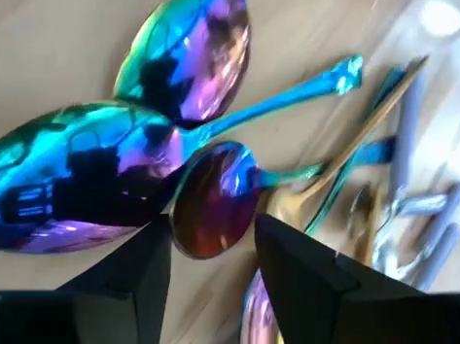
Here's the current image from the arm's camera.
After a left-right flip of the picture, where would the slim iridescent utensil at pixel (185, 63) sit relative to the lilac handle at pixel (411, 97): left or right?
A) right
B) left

A

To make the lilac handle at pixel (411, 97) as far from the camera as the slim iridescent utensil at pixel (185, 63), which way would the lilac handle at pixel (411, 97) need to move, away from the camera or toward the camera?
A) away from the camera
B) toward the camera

B

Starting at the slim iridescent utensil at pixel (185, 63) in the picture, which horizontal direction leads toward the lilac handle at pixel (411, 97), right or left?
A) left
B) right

B

